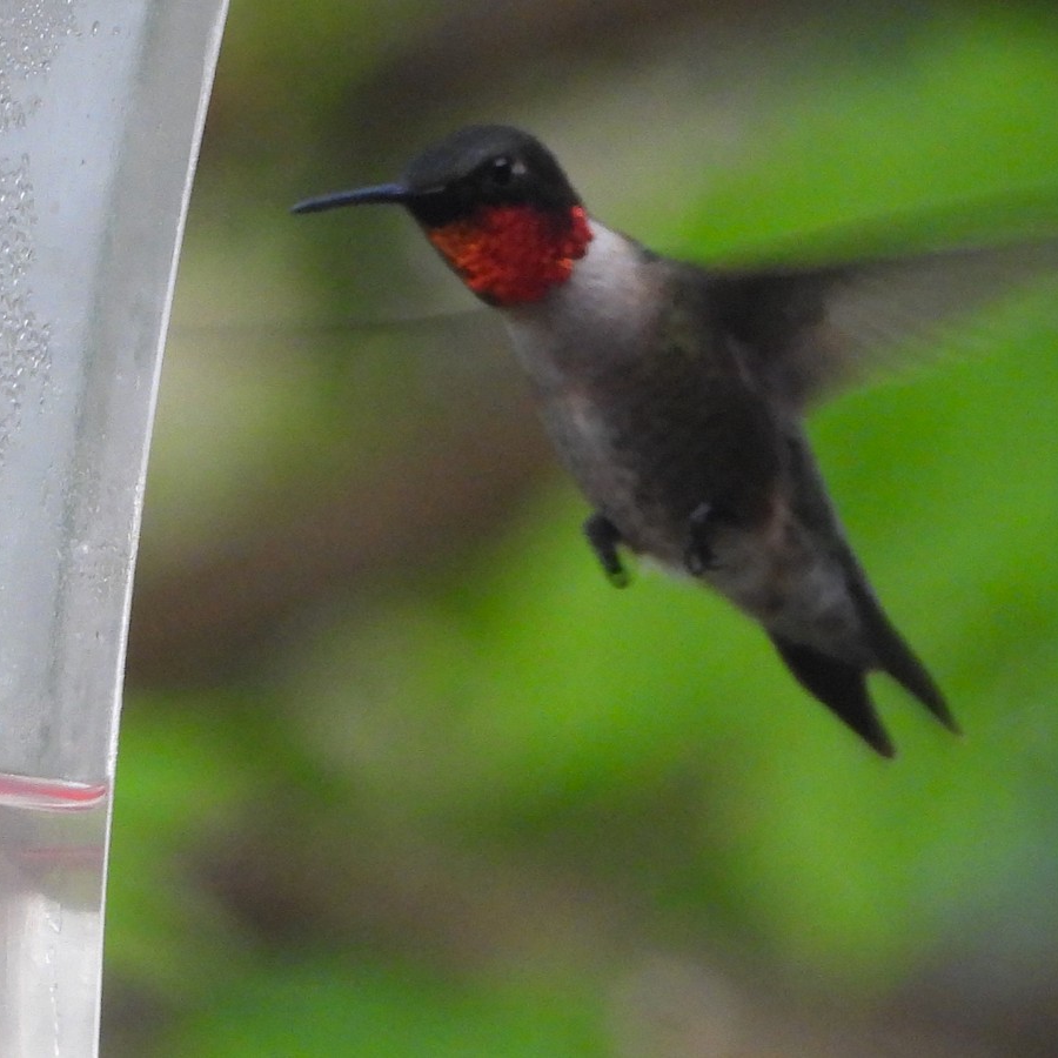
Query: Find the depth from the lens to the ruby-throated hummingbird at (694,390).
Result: 27.4 cm
